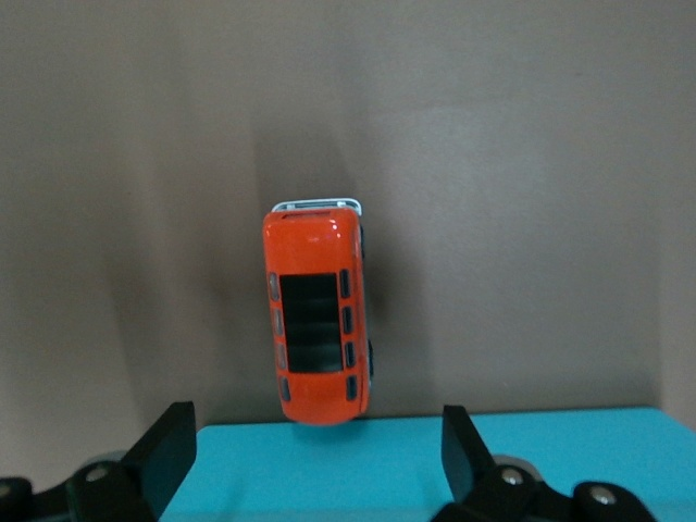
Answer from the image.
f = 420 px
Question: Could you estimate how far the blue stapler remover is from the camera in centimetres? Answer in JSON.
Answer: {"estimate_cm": null}

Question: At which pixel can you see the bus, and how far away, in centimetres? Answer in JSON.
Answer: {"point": [315, 325], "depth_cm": 19.6}

